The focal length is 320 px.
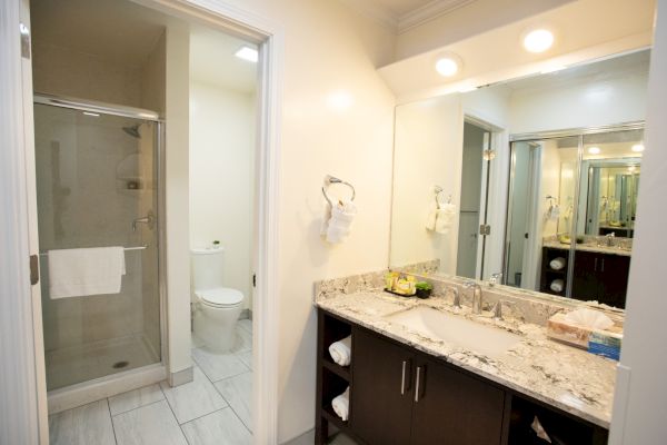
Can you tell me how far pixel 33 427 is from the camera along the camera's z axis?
1.09 metres

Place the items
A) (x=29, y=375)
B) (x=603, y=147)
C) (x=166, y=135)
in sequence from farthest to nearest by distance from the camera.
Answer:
(x=166, y=135) → (x=603, y=147) → (x=29, y=375)

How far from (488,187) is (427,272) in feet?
1.97

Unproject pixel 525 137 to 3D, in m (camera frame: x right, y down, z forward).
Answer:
(0.95, -0.42, 1.58)

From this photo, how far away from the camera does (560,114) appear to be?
1457 mm

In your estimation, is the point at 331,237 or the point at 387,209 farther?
the point at 387,209

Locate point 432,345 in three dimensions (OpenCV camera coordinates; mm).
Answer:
(377, 465, 1213)

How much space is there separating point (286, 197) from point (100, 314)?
207 centimetres

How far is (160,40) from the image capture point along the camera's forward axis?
2.32 m

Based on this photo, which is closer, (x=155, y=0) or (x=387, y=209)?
(x=155, y=0)

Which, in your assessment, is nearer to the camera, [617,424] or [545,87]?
[617,424]

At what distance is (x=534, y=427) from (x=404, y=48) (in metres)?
1.98

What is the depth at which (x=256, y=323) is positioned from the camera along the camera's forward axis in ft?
5.18

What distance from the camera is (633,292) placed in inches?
28.5

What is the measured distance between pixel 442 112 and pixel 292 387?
69.0 inches

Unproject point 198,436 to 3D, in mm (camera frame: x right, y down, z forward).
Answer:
(-762, 1208, 1809)

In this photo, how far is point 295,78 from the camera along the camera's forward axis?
1.56m

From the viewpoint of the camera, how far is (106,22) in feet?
7.11

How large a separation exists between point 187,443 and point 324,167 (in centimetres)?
168

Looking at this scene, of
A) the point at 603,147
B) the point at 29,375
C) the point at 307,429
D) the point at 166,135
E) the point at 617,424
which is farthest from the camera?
the point at 166,135

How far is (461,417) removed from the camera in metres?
1.14

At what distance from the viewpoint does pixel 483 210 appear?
5.82 feet

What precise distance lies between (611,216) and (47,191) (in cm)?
326
